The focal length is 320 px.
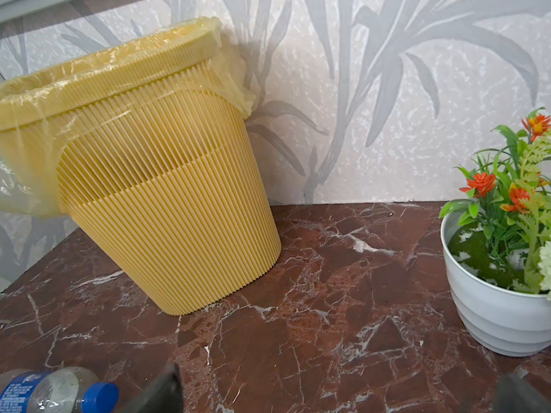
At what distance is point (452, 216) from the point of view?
29.3 centimetres

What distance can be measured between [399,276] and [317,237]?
15.2 cm

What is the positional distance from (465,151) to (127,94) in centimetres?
43.7

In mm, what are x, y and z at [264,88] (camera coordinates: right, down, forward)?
(-13, -179, 529)

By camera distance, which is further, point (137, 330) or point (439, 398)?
point (137, 330)

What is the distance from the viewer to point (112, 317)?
1.743 feet

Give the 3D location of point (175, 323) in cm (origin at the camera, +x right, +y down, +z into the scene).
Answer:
(-13.2, 15.2, 47.3)

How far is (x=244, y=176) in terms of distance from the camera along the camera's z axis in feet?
1.327

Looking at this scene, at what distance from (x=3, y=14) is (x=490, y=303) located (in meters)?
0.803

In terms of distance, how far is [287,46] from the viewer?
474mm

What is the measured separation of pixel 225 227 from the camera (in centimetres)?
41.9

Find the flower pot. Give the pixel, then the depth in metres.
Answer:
(499,314), 0.230 metres

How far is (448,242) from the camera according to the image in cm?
29.2

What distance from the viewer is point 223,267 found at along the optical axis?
1.471ft

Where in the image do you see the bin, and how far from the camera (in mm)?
(167, 216), 383 mm

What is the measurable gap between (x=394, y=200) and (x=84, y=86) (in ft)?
1.472

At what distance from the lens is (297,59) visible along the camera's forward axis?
0.479 meters

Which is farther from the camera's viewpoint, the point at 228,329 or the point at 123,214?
the point at 228,329

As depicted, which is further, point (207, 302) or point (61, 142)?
point (207, 302)
